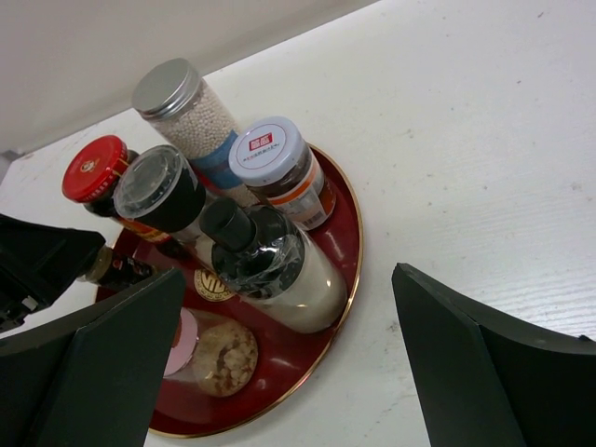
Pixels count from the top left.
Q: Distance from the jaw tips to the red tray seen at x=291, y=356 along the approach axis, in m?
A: Something like 0.028 m.
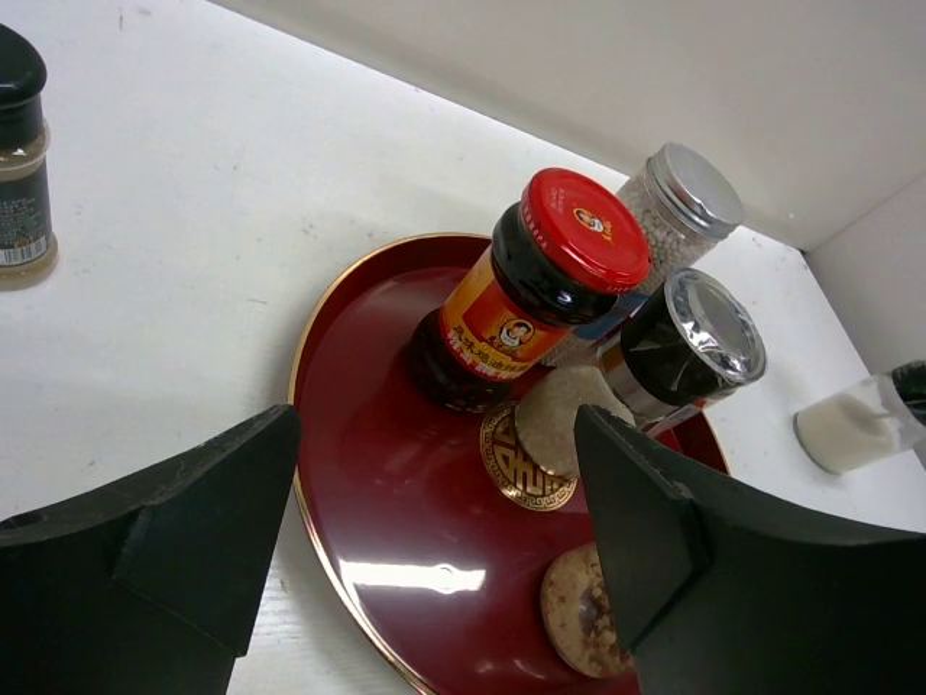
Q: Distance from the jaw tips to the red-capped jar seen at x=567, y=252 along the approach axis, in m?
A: Something like 0.093 m.
